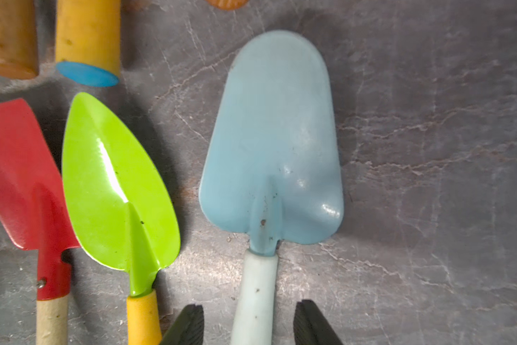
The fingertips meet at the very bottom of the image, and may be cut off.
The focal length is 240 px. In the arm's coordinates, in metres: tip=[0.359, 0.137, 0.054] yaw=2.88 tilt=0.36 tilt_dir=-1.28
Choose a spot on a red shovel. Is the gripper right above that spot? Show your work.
Red shovel: at (9, 172)
Spot straight below the gripper: (260, 288)
Error right in the picture: about -0.171 m
Error up in the picture: about 0.048 m
Picture right, in the arm's axes = (cos(yaw), sin(yaw)) = (cos(2.88), sin(2.88)) = (-0.966, 0.259)
Picture up, in the arm's axes = (-sin(yaw), cos(yaw)) = (-0.259, -0.966)
Move = error right * picture right + error up * picture up = -0.171 * (-0.966, 0.259) + 0.048 * (-0.259, -0.966) = (0.153, -0.091) m
Target = tip + move = (0.359, 0.137) + (0.153, -0.091) = (0.512, 0.046) m
Length of the move = sqrt(0.153^2 + (-0.091)^2) = 0.178 m
Lined up (within 0.02 m)? 0.178 >= 0.02, so no
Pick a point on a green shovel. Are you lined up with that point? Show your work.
Green shovel: at (112, 187)
Spot straight below the gripper: (260, 288)
Error right in the picture: about -0.092 m
Error up in the picture: about 0.043 m
Picture right, in the arm's axes = (cos(yaw), sin(yaw)) = (cos(2.88), sin(2.88)) = (-0.966, 0.259)
Picture up, in the arm's axes = (-sin(yaw), cos(yaw)) = (-0.259, -0.966)
Move = error right * picture right + error up * picture up = -0.092 * (-0.966, 0.259) + 0.043 * (-0.259, -0.966) = (0.078, -0.065) m
Target = tip + move = (0.359, 0.137) + (0.078, -0.065) = (0.437, 0.072) m
Length of the move = sqrt(0.078^2 + (-0.065)^2) = 0.102 m
Lined up (within 0.02 m)? 0.102 >= 0.02, so no
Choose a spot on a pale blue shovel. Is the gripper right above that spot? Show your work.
Pale blue shovel: at (272, 157)
Spot straight below the gripper: (260, 288)
Error right in the picture: about 0.005 m
Error up in the picture: about 0.061 m
Picture right, in the arm's axes = (cos(yaw), sin(yaw)) = (cos(2.88), sin(2.88)) = (-0.966, 0.259)
Picture up, in the arm's axes = (-sin(yaw), cos(yaw)) = (-0.259, -0.966)
Move = error right * picture right + error up * picture up = 0.005 * (-0.966, 0.259) + 0.061 * (-0.259, -0.966) = (-0.021, -0.058) m
Target = tip + move = (0.359, 0.137) + (-0.021, -0.058) = (0.338, 0.079) m
Length of the move = sqrt((-0.021)^2 + (-0.058)^2) = 0.062 m
Lined up (within 0.02 m)? 0.062 >= 0.02, so no
